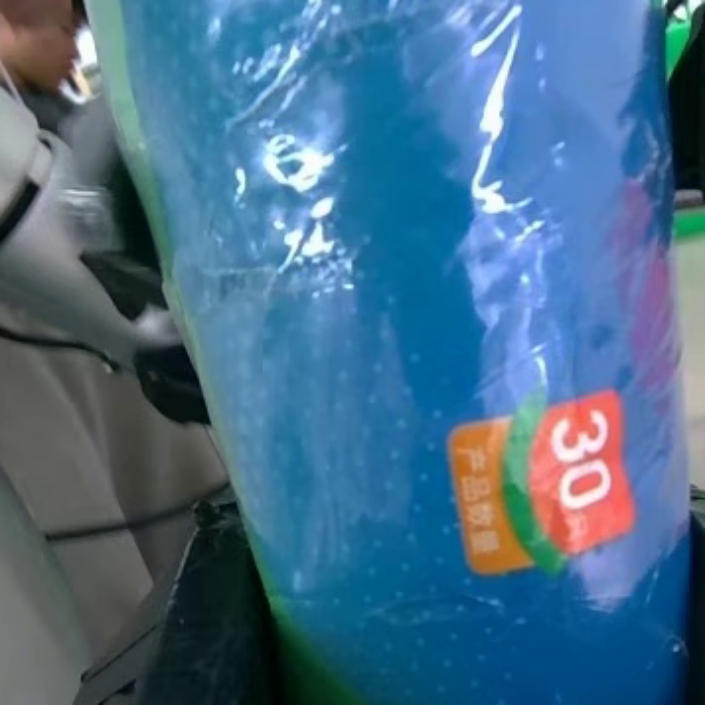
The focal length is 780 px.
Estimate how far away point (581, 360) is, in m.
0.060
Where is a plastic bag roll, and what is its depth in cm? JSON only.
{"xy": [409, 156], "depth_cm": 5.6}
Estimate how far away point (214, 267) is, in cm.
6.2
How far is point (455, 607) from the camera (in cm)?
6.2
